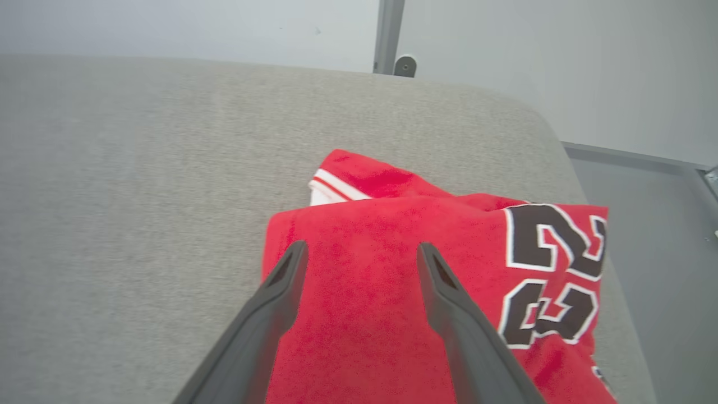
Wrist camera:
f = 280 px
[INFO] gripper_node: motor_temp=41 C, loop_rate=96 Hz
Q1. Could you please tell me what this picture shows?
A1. It shows a red piece of fabric with black and white lettering or numbers lying on a grey surface, with two dark gripper fingers in front of it.

Q2. distance from the garment @ (393, 224) to the surface at (420, 160) (metres)? Round it. Leave out the unit.
A2. 0.11

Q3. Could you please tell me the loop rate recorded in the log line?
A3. 96 Hz

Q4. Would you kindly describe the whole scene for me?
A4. A red cloth item with white stripes and bold black characters outlined in white lies loosely folded on a grey, rounded-corner surface. Two dark gripper fingers reach in from the bottom of the view. Behind the surface are pale panels and a grey metal-looking frame.

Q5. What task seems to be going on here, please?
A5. The gripper seems to be handling or folding a red garment.

